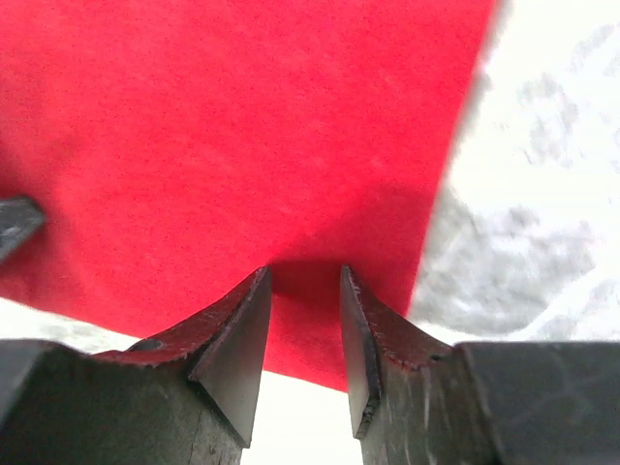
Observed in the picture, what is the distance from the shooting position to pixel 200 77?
0.13 m

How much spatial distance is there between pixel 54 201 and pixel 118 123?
0.06m

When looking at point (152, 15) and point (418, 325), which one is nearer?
point (152, 15)

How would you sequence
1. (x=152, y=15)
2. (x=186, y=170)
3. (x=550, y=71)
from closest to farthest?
1. (x=550, y=71)
2. (x=152, y=15)
3. (x=186, y=170)

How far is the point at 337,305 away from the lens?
15.7cm

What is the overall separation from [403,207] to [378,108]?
0.04 m

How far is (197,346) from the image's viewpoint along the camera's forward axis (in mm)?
75

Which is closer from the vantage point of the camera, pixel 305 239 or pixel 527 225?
pixel 527 225

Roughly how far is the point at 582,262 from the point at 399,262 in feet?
0.20

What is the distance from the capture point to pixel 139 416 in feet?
0.17

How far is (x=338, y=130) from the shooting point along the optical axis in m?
0.13

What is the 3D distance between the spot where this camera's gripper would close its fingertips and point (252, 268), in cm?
2.4

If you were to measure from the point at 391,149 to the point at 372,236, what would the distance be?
0.03 meters

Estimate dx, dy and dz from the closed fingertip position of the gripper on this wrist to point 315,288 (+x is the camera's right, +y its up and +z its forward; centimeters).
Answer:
(0.4, -0.5, 0.6)

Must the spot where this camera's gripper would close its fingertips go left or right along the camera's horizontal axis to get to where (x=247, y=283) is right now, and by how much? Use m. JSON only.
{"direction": "left", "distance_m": 0.018}

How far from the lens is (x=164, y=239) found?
165 mm

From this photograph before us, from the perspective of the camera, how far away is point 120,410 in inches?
1.84

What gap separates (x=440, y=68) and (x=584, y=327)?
10.4cm

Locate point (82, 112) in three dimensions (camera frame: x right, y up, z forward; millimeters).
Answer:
(-94, 47, 151)

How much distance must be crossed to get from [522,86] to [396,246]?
64 millimetres

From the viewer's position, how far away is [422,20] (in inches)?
4.27

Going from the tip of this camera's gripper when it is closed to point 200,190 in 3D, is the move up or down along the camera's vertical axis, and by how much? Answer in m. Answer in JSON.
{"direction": "up", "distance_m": 0.034}

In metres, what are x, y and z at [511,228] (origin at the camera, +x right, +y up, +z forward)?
(0.065, 0.001, 0.128)

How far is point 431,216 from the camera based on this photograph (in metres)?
0.13

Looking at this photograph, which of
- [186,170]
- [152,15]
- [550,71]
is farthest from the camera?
[186,170]

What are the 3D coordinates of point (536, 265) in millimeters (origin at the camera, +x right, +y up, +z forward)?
(75, -12, 131)

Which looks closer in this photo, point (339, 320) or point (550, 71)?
point (550, 71)
